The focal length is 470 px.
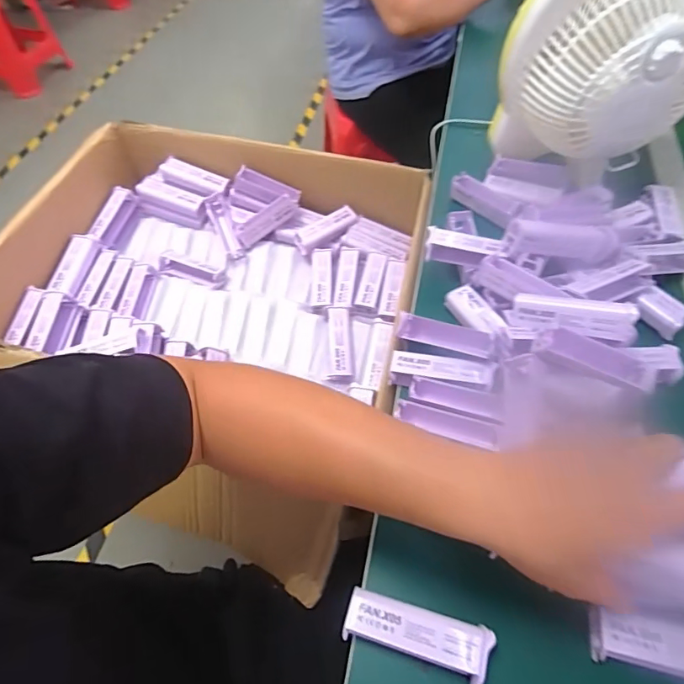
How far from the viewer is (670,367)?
0.45 metres

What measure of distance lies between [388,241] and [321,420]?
46.7 centimetres

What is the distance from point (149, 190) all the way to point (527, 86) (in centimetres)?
56.5

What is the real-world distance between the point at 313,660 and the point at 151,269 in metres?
0.54

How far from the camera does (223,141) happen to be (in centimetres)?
71.6

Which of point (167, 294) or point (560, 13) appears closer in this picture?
point (560, 13)

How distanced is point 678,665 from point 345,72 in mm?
1273

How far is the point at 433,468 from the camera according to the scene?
0.30m

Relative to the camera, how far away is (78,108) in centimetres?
229.0

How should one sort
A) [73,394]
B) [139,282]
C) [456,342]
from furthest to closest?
[139,282] > [456,342] > [73,394]

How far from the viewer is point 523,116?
0.60 m

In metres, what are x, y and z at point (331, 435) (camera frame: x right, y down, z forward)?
(-0.007, 0.063, 0.320)

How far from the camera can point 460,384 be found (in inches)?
17.85

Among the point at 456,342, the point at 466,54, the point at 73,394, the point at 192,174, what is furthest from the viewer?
the point at 466,54

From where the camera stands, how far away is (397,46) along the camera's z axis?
1.11 metres

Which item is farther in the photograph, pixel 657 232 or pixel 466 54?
pixel 466 54

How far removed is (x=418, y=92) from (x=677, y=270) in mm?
797

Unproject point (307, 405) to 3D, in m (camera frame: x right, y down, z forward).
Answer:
(-0.024, 0.044, 0.333)

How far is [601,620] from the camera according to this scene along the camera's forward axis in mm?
332

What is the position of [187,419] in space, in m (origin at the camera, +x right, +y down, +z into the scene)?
(-0.102, 0.051, 0.312)

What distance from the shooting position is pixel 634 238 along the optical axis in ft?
1.75

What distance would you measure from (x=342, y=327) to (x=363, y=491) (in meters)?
0.35
